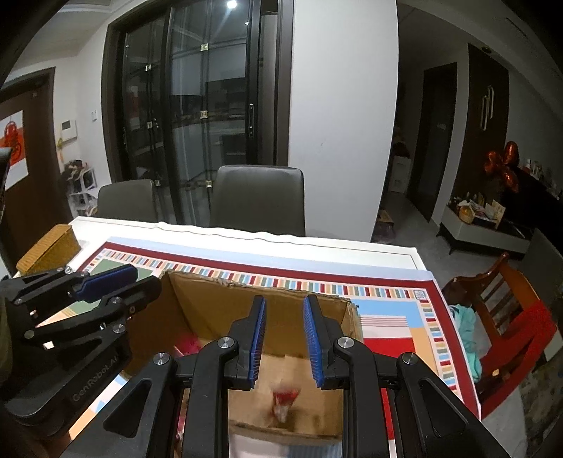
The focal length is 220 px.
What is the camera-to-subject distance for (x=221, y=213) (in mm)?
863

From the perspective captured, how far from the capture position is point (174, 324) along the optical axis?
26.4cm

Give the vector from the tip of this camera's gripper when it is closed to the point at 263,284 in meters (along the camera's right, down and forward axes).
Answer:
(-0.046, 0.050, 0.316)

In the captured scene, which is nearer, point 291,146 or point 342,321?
point 342,321

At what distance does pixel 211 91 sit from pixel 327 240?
1.250m

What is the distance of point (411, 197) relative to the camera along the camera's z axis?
9.441ft

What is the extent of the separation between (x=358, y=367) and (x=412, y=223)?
2.682 meters

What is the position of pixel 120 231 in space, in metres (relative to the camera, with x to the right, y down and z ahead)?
(-0.576, -0.038, 0.602)

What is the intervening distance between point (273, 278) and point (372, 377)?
0.409m

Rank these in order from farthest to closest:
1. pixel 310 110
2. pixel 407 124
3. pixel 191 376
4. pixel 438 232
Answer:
pixel 407 124
pixel 438 232
pixel 310 110
pixel 191 376

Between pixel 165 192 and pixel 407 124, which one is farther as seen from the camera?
pixel 407 124

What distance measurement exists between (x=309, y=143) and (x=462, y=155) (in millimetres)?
1787

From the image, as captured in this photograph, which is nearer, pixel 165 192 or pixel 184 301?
pixel 184 301

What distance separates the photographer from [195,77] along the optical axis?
1044mm

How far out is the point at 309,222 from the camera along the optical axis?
1.413m

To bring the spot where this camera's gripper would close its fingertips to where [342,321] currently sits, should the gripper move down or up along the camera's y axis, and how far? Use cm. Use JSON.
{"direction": "down", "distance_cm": 5.5}

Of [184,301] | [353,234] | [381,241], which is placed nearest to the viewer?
[184,301]

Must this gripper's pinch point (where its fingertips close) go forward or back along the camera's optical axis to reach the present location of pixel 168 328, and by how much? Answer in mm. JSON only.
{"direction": "forward", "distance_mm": 118}

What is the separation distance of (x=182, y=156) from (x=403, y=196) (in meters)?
3.109

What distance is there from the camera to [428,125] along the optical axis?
2.235 m

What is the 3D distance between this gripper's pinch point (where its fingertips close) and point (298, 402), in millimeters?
213

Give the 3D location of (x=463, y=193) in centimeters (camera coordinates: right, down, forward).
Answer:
(195.0, -53.1, 172.9)

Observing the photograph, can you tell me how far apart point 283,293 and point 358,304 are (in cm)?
23.3

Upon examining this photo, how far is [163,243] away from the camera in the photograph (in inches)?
21.77

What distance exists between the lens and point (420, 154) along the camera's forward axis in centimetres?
253.8

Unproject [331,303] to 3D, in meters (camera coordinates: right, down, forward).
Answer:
(0.051, 0.067, 0.228)

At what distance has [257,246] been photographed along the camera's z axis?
561 mm
